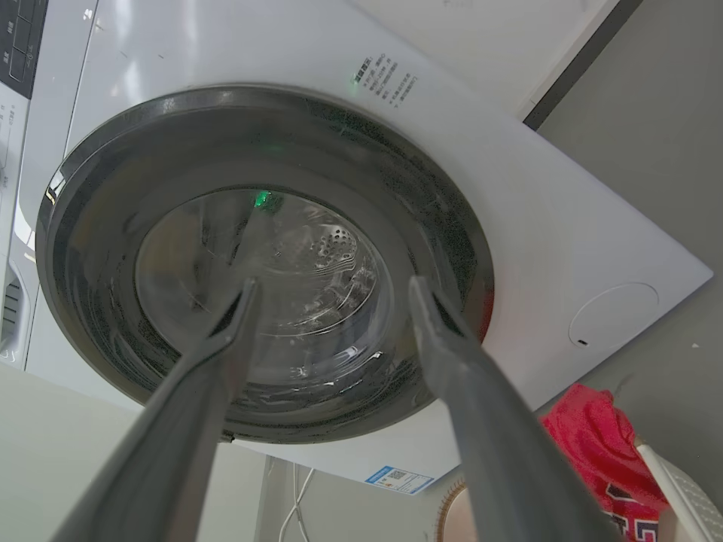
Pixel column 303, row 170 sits 33.1 centimeters from the camera.
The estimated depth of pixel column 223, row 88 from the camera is 29.9 centimeters.
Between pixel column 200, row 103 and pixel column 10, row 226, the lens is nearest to pixel column 200, row 103.
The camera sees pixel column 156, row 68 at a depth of 30.9 centimeters.
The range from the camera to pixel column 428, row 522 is 72.2 centimeters.
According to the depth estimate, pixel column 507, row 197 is 40.0 centimeters from the camera.
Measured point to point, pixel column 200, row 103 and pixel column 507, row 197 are 30.8 centimeters apart.
